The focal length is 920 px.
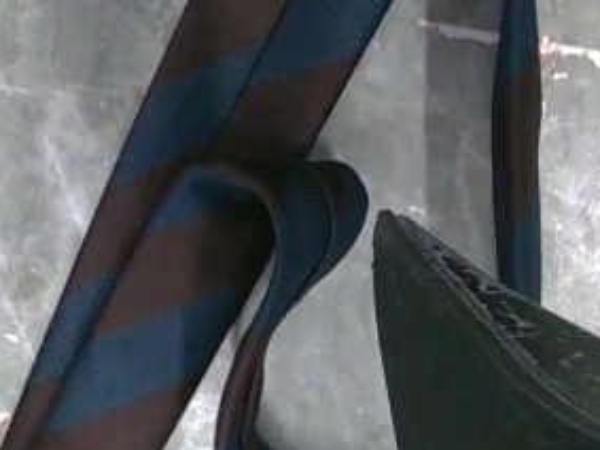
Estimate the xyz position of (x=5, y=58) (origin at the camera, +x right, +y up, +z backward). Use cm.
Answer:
(-8.0, 4.5, -23.8)

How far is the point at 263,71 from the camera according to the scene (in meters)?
0.24

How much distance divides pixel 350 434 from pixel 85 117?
11.4 centimetres

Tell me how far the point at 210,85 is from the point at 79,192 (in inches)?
1.84

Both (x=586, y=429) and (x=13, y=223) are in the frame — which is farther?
(x=13, y=223)

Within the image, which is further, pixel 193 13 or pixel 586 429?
pixel 193 13

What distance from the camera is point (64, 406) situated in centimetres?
25.5

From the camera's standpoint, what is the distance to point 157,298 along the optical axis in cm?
24.8

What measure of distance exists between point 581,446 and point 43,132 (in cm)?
19.9

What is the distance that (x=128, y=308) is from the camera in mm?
249

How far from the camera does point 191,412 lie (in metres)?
0.26

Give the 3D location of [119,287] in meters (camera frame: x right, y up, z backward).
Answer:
(-0.049, -0.017, -0.248)

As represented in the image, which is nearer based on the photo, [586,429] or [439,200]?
[586,429]

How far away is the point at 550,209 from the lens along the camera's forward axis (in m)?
0.25

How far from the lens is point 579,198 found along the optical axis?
9.93 inches

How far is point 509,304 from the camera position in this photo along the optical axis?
10.7 centimetres

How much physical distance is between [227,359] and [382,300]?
0.400 ft

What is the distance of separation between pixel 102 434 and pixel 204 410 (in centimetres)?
2.9

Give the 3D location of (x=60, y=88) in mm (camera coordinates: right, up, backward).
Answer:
(-65, 37, -240)

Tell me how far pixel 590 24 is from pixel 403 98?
0.05m

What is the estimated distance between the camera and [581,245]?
25.5 cm
